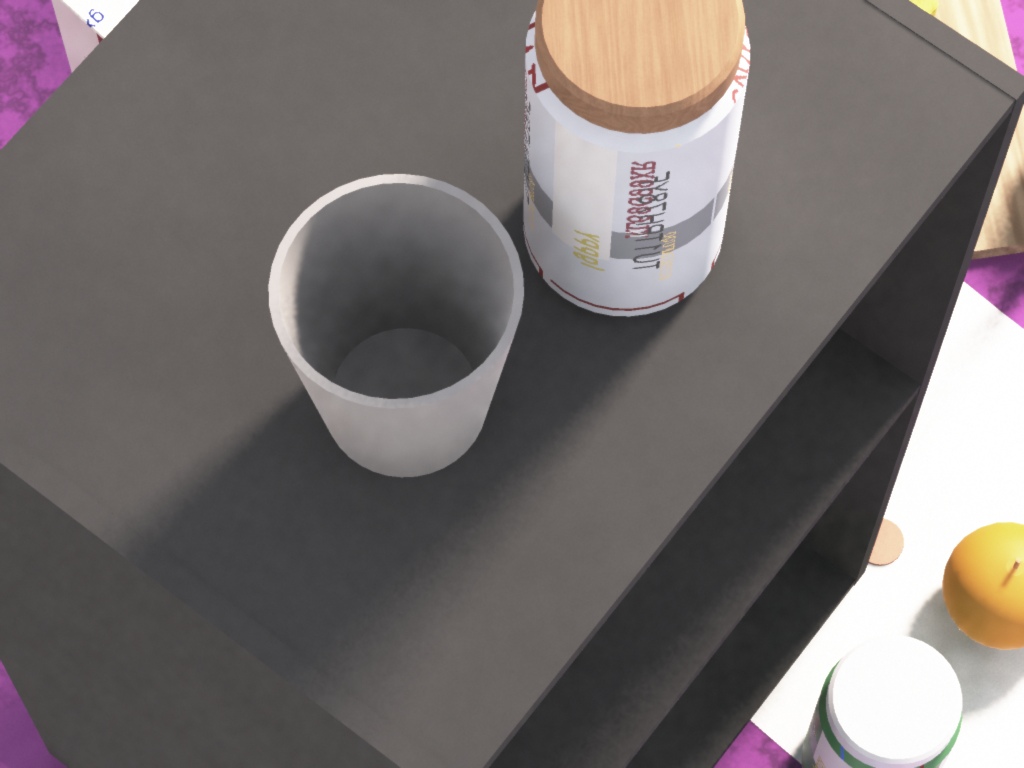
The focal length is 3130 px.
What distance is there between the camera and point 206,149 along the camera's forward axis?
3.445ft

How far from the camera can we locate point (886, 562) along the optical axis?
1552 mm

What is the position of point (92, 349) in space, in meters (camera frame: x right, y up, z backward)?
(-0.137, 0.011, -1.023)

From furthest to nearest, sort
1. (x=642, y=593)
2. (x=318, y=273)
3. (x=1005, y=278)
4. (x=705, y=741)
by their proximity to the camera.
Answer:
(x=1005, y=278) → (x=705, y=741) → (x=642, y=593) → (x=318, y=273)

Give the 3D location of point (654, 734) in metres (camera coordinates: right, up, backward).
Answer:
(0.069, -0.170, -1.512)

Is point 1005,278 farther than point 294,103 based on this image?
Yes

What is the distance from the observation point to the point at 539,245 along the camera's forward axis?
3.302 feet

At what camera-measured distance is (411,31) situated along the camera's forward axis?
106.7 centimetres

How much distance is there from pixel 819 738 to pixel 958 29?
16.61 inches

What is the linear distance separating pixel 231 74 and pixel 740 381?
20.3cm

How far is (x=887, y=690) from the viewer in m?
1.409

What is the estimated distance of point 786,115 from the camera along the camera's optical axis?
1.055 meters

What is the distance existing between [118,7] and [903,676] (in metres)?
0.470

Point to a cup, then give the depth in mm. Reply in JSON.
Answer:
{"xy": [398, 317], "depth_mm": 1015}

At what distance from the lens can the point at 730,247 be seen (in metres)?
1.037

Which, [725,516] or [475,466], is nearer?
[475,466]

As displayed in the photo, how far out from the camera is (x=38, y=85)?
1.652 meters

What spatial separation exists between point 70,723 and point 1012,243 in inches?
21.70
